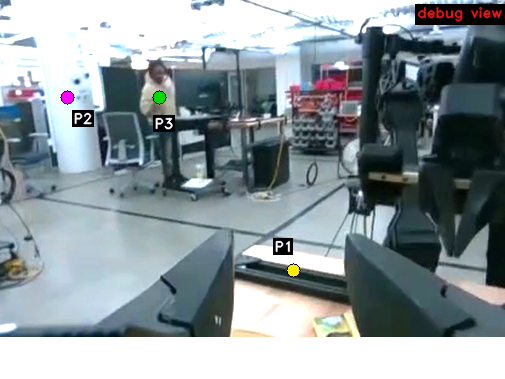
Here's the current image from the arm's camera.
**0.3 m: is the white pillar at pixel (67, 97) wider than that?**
yes

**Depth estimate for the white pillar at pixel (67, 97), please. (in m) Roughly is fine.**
about 5.8 m

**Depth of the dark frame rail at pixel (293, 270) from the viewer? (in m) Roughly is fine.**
about 0.8 m

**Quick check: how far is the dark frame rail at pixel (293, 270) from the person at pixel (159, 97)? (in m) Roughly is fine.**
about 4.1 m

